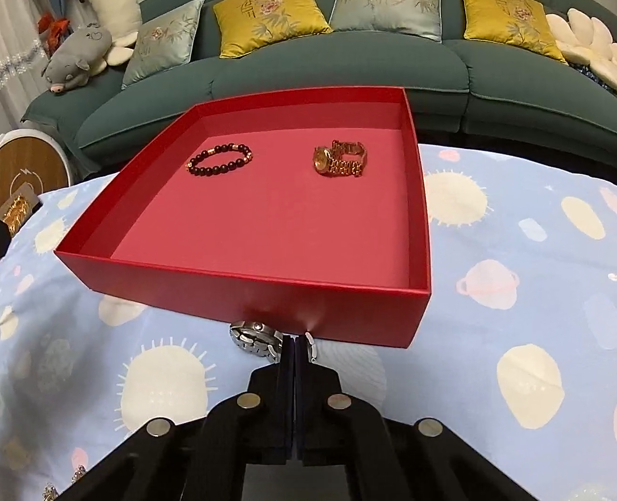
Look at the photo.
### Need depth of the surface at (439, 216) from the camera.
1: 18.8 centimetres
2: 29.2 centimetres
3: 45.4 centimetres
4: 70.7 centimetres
1: 18.8 centimetres

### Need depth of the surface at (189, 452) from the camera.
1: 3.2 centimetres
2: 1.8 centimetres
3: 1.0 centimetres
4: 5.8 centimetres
4: 5.8 centimetres

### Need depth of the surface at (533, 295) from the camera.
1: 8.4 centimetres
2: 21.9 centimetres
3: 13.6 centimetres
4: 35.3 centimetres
3: 13.6 centimetres

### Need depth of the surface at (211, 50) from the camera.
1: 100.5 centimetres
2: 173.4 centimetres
1: 100.5 centimetres

